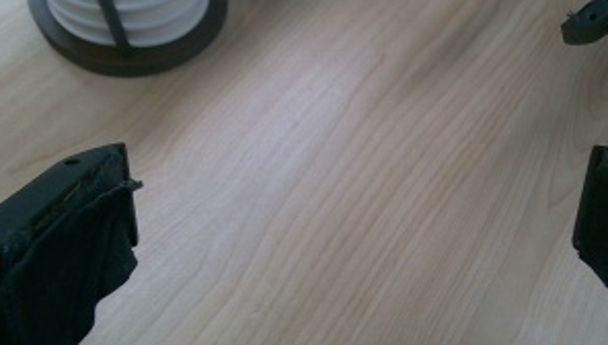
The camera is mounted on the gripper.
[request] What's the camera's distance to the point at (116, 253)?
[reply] The point at (116, 253) sits about 8.2 centimeters away.
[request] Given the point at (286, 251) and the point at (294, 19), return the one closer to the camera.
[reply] The point at (286, 251) is in front.
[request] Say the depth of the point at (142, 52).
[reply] I'd say 23.1 centimeters.
